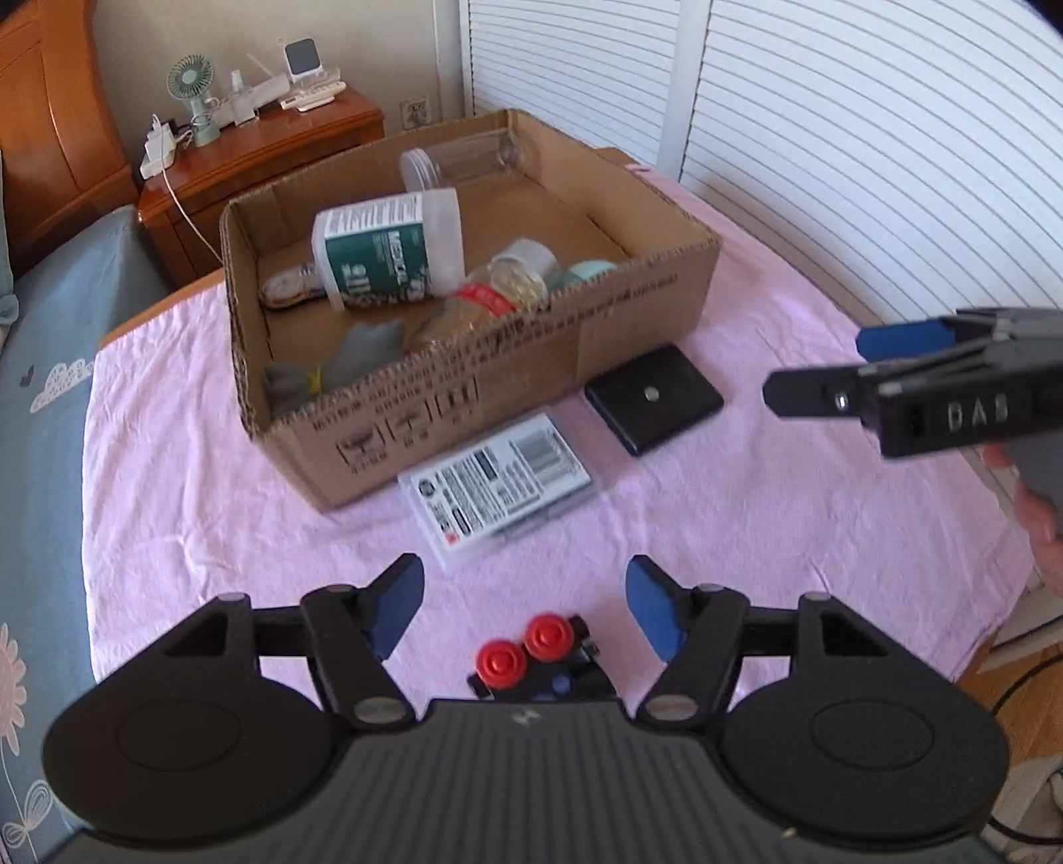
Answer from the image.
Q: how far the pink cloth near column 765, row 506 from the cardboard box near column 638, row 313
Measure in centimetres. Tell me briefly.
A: 12.1 cm or so.
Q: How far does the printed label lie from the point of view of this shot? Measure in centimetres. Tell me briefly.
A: Its depth is about 23.7 cm.
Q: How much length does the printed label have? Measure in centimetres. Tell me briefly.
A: 8.1 cm, roughly.
